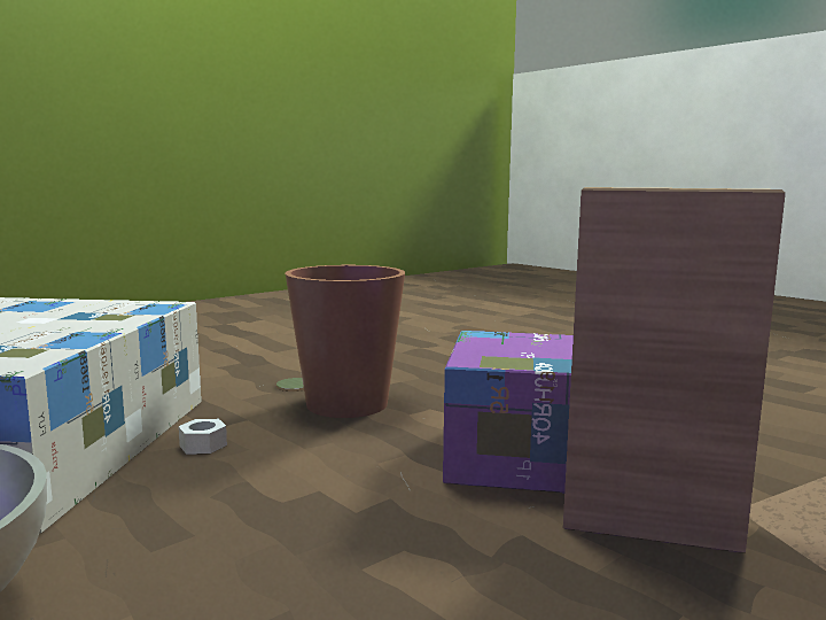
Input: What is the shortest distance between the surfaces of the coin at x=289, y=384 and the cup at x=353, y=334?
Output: about 14 mm
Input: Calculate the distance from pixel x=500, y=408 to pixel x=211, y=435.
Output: about 136 mm
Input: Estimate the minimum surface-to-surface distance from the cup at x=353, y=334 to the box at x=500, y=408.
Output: about 40 mm
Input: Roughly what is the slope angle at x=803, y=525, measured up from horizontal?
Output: about 14°
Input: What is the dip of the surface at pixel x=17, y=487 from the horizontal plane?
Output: about 75°
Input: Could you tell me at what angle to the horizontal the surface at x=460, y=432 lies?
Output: about 90°
